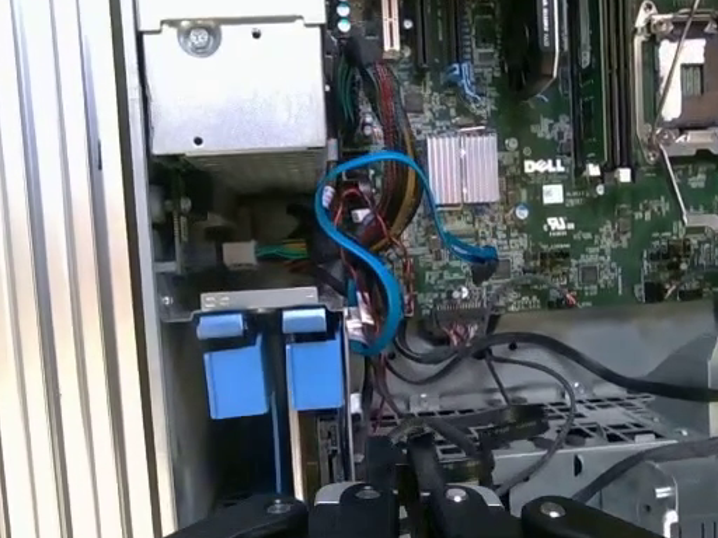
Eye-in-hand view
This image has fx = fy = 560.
The depth of pixel column 717, row 213 is 367mm.
The distance from the camera to pixel column 525, row 185 exceeds that to pixel column 211, row 499 by 85mm.
Relative to the camera, pixel column 337, row 215 sits at a depth of 297mm.
